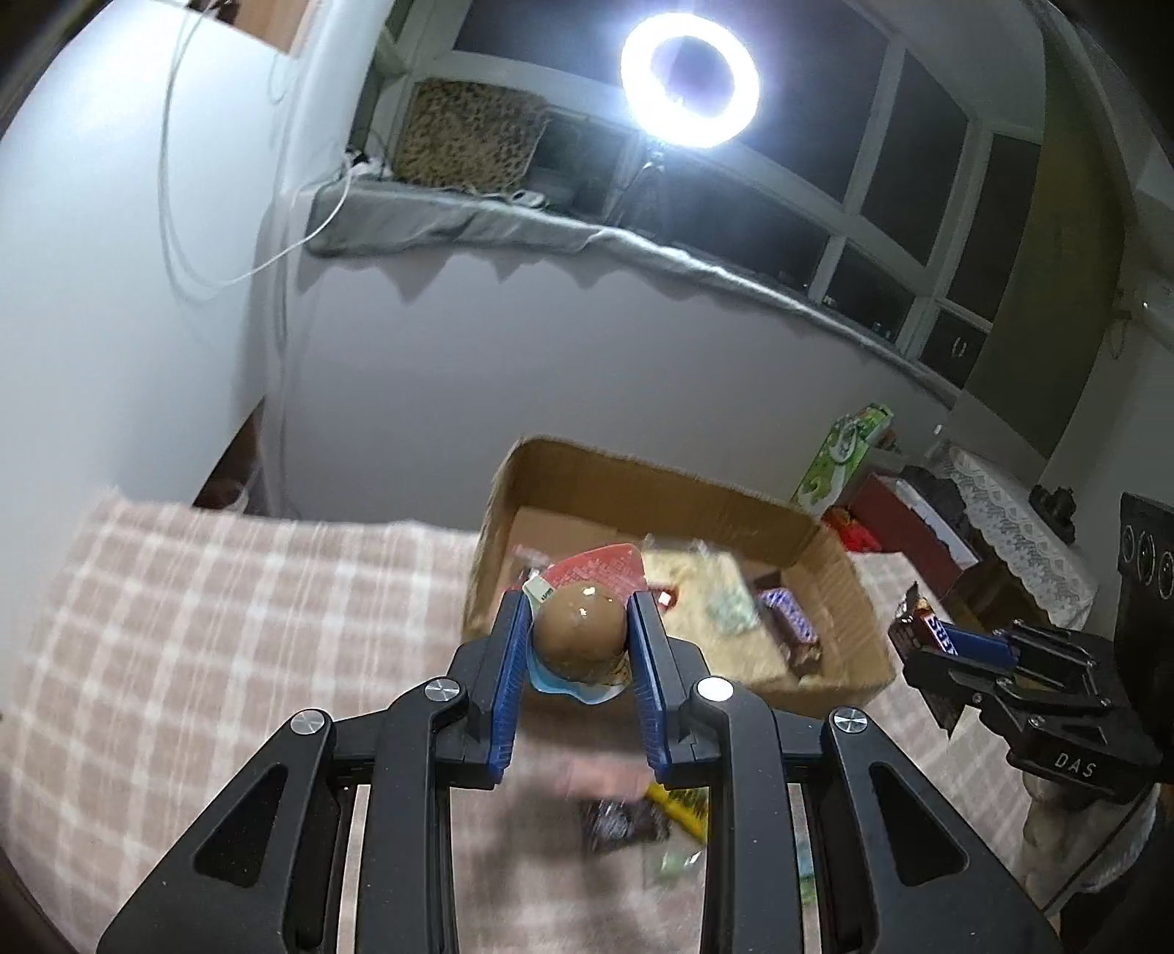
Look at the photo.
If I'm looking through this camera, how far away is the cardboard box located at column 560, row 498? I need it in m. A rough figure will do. ~0.33 m.
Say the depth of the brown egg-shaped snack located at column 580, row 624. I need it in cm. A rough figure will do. ~11 cm.
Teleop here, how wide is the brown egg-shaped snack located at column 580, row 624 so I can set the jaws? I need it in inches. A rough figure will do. ~1 in.
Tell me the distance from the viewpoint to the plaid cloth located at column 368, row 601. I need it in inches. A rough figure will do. ~9 in.
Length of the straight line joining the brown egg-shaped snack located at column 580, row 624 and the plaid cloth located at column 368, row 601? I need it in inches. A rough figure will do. ~7 in.
